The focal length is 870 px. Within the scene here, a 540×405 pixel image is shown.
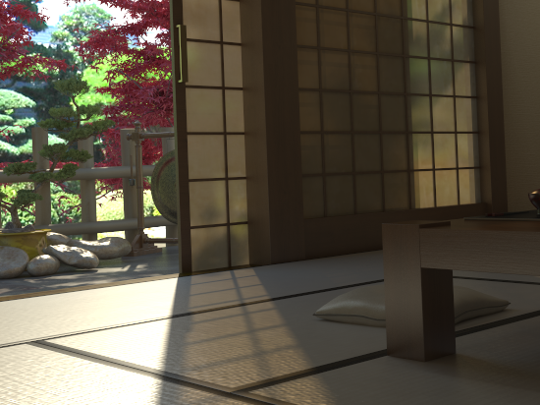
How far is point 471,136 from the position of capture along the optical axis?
607 cm

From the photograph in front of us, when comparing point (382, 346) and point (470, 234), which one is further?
point (382, 346)

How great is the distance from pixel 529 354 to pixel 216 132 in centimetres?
280

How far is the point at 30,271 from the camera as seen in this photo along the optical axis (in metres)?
5.65

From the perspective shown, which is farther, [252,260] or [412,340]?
[252,260]

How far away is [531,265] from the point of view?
1963 millimetres

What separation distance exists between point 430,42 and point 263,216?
1.89 m

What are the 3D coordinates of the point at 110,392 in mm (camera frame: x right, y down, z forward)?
(-370, 441, 2088)

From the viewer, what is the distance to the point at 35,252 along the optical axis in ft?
19.9

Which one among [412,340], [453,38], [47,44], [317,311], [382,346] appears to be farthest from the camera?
[47,44]

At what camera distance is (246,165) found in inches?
192

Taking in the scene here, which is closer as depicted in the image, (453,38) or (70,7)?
(453,38)

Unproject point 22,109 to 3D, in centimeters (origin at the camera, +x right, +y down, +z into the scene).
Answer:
(-293, -111, 1049)

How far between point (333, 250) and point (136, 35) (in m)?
5.07

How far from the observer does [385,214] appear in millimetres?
5413

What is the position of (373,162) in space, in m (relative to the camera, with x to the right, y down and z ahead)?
(0.65, -0.25, 5.42)

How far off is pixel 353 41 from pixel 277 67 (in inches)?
29.4

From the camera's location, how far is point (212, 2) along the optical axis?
15.6ft

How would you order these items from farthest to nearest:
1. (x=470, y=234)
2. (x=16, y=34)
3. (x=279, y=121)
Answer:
(x=16, y=34)
(x=279, y=121)
(x=470, y=234)

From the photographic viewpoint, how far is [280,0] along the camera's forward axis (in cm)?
480

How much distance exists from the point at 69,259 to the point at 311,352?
12.1 feet

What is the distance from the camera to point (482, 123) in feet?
19.9

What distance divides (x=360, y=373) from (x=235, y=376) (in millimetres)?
310
